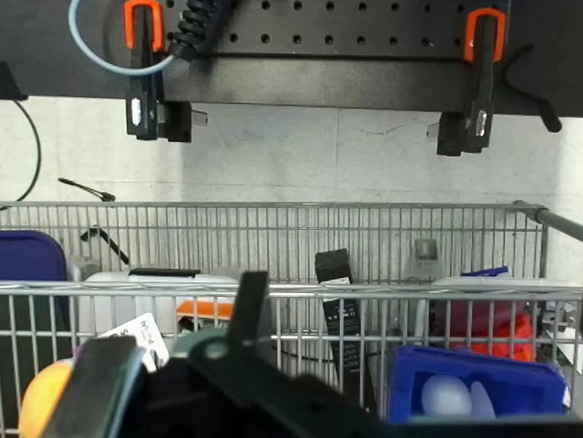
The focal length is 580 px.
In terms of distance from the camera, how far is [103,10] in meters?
0.483

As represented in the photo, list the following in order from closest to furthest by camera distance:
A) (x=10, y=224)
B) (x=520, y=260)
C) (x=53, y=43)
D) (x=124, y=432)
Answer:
(x=124, y=432) < (x=53, y=43) < (x=520, y=260) < (x=10, y=224)

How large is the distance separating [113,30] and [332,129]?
0.819m

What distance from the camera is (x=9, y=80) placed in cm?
50.7

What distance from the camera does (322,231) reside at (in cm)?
122.4

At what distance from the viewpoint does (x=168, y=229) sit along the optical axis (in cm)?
129.4

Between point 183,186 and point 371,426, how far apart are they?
126.1 centimetres

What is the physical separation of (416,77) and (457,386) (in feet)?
0.868

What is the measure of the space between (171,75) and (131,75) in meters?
0.052

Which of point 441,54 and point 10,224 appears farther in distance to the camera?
point 10,224

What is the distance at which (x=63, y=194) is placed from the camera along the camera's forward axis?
53.27 inches

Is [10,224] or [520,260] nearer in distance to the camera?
[520,260]

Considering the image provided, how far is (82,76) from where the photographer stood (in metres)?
0.501

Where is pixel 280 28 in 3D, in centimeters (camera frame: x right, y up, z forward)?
(-0.8, 15.2, 46.5)

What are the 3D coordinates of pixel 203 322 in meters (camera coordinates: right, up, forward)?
(-0.148, -0.175, 0.981)

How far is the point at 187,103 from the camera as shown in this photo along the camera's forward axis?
1.793 ft

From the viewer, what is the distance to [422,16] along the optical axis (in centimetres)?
45.3

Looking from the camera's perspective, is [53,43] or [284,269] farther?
[284,269]

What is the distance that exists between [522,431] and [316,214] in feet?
3.710

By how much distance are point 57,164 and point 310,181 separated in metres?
0.575

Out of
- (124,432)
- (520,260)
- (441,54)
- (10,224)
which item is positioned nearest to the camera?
(124,432)

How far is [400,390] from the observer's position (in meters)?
0.469

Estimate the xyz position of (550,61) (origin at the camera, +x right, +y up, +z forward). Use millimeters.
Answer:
(208, 127, 457)
